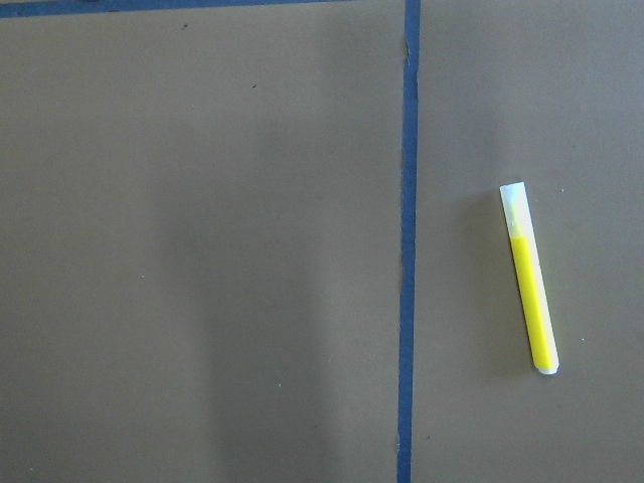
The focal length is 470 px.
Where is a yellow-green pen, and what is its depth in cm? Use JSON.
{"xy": [531, 280], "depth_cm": 31.7}
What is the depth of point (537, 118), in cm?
31.2
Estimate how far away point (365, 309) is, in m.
0.34
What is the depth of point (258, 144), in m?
0.33
